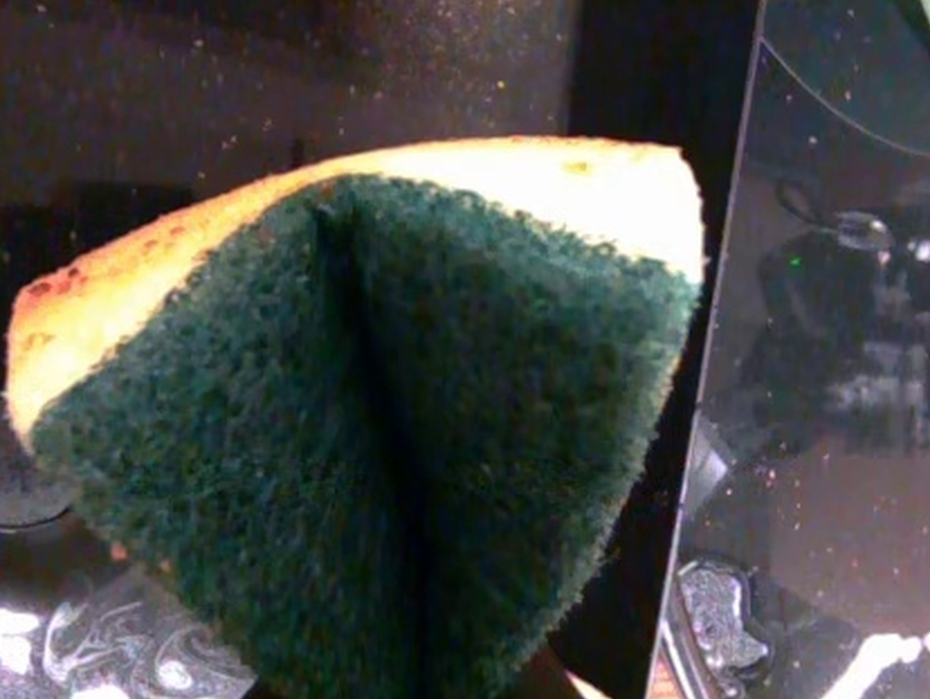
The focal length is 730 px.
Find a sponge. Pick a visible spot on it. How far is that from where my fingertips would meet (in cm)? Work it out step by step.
Where the fingertips would meet: pixel (405, 584), depth ≈ 9.5 cm
Sponge: pixel (340, 378), depth ≈ 6.7 cm
Forward = object depth − fingertip depth = 6.7 − 9.5 = -2.8 cm
Right of the fingertips ≈ -0.6 cm
Down from the fingertips ≈ -2.9 cm
Total distance = √(forward² + right² + down²) = √((-2.8)² + (-0.6)² + (-2.9)²) = 4.1 cm
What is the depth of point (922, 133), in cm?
19.6
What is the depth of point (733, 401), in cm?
17.8
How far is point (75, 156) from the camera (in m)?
0.12
